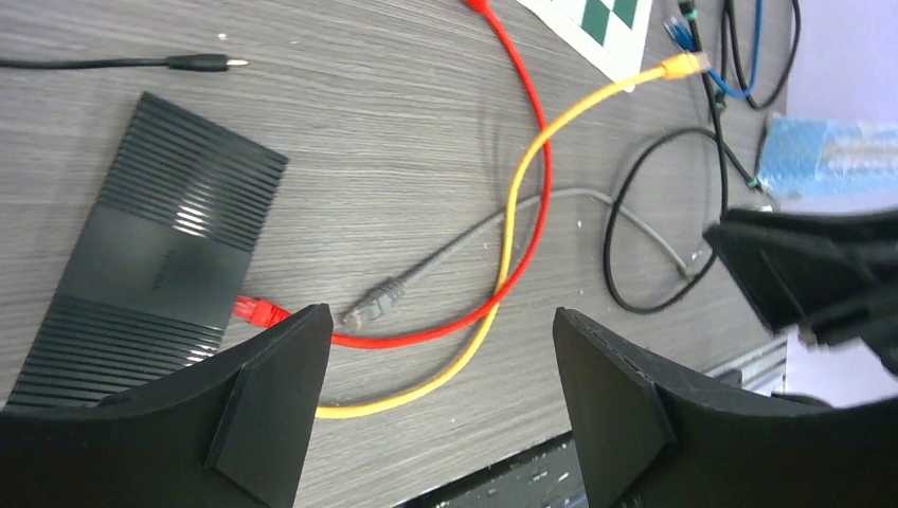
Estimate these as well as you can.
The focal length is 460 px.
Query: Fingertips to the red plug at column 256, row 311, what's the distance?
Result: 123 mm
